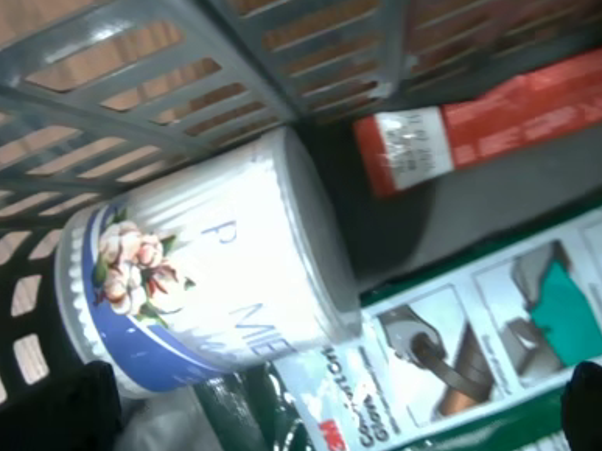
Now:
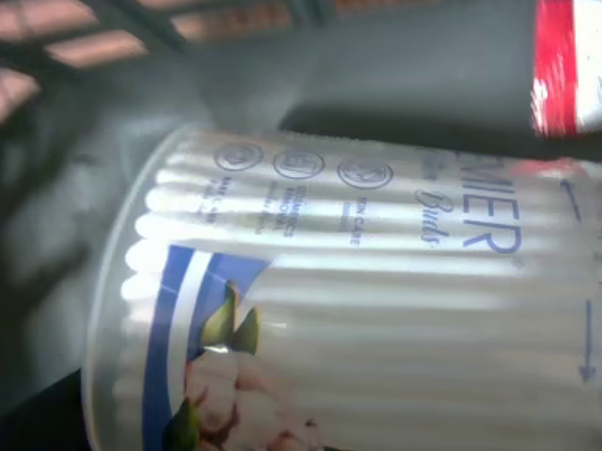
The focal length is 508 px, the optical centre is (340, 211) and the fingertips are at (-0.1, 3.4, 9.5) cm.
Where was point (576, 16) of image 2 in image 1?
[379, 127]
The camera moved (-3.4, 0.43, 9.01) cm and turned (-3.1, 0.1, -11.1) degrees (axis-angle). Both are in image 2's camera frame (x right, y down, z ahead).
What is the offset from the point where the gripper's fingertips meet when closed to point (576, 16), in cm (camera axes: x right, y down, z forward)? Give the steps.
Match in image 1: (379, 127)
Lens distortion: small
Without the rotation = (379, 127) rotated by (3.1, -0.1, 11.1) degrees = (397, 108)
Parallax in x = 397 − 576 = -179 px
Pixels from centre = 397 − 340 = 57 px
Depth = (focal length × move right − pixels from centre × move ahead) / parallax = (508 × (-3.4) − 57 × 9.01) / (-179) = (-1727.2 − 513.57) / (-179) = -2240.77 / (-179) = 12.5 cm
Right of the camera = (x − centre x) × depth / focal length = (576 − 340) × 12.5 / 508 = 5.8 cm
Down from the camera = (y − centre y) × depth / focal length = (16 − 211) × 12.5 / 508 = -4.8 cm
Offset = (right, down, depth) − fingertips = (5.8, -4.8, 12.5) − (-0.1, 3.4, 9.5) = (5.9, -8.2, 3.0) cm
Is that point where the fingertips would close? no
